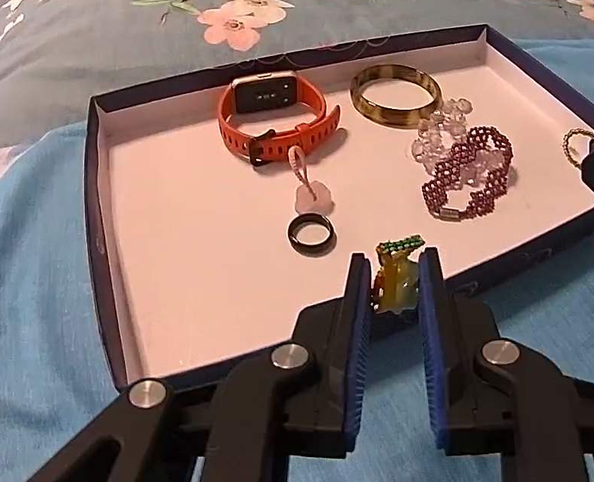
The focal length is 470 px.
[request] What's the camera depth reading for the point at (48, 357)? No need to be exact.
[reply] roughly 186 mm
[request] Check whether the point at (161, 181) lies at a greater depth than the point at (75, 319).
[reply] yep
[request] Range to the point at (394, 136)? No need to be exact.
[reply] roughly 276 mm
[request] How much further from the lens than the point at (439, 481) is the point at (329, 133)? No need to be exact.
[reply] roughly 114 mm
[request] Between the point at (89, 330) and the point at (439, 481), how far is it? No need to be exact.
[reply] roughly 158 mm
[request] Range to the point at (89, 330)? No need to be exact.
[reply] roughly 198 mm
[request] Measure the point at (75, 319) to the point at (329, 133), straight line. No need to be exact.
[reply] roughly 175 mm
